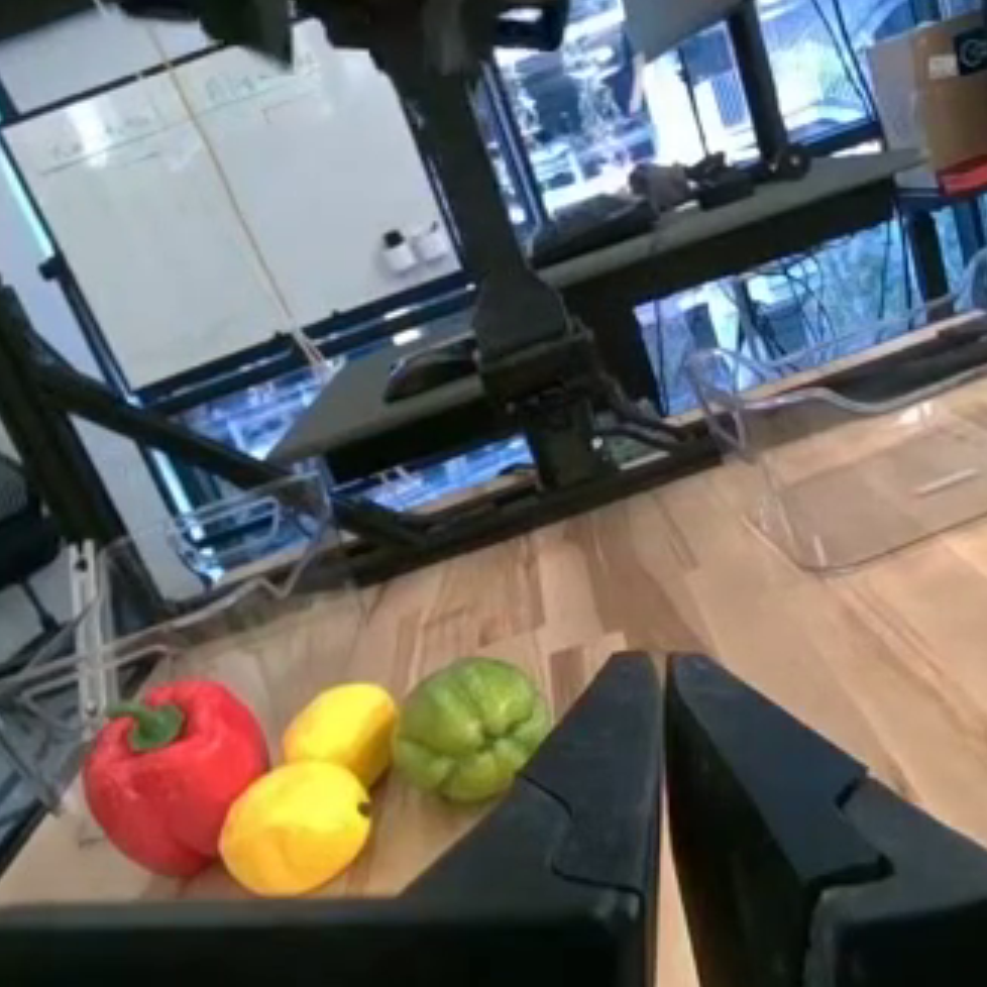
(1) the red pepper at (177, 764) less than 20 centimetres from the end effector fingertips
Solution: No.
